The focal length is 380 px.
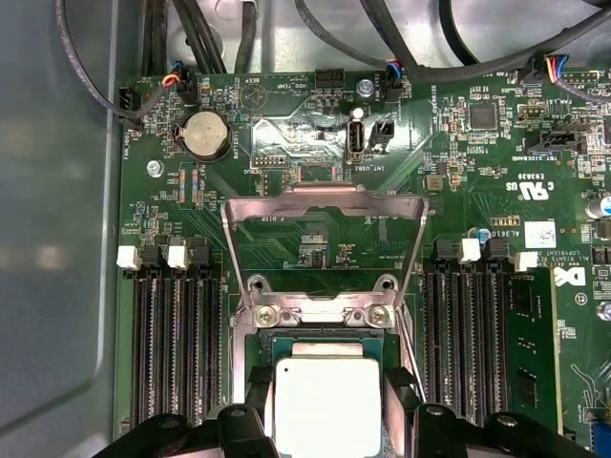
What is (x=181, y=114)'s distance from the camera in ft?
0.56

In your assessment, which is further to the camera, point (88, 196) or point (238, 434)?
point (88, 196)

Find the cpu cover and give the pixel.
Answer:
(325, 198)

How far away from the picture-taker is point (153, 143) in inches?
6.72

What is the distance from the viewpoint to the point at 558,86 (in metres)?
0.15

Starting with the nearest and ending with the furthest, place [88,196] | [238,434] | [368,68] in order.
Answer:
[238,434] → [88,196] → [368,68]

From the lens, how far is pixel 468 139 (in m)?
0.17

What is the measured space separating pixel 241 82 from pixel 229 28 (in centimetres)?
4.3

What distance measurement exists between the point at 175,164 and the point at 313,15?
0.333 ft

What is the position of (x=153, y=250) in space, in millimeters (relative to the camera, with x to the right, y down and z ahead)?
(-60, 6, 149)

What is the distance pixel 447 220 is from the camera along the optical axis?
163mm

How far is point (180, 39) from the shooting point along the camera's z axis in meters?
0.19

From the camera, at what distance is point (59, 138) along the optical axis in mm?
134

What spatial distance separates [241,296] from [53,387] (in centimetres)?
7.3

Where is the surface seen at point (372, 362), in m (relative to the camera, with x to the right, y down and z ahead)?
(0.026, 0.050, 0.147)

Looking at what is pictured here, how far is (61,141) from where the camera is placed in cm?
13.5

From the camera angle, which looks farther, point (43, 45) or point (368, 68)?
point (368, 68)

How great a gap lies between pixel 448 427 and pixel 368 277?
74 millimetres
